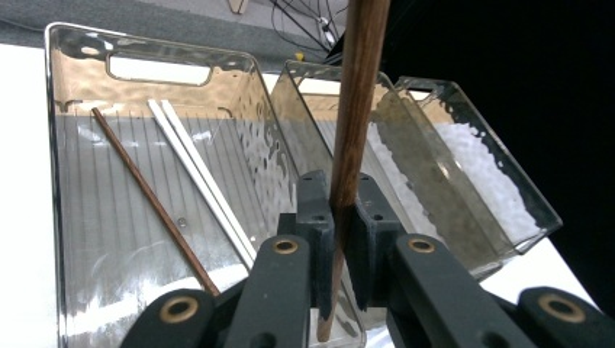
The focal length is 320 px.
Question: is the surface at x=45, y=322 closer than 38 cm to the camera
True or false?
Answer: true

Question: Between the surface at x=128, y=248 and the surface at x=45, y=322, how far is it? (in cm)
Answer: about 6.0 cm

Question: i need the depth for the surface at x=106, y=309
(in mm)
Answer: about 203 mm

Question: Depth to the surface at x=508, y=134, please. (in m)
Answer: about 1.123 m

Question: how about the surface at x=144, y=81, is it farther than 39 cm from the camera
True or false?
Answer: false

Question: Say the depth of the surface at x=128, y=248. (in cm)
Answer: about 22.8 cm

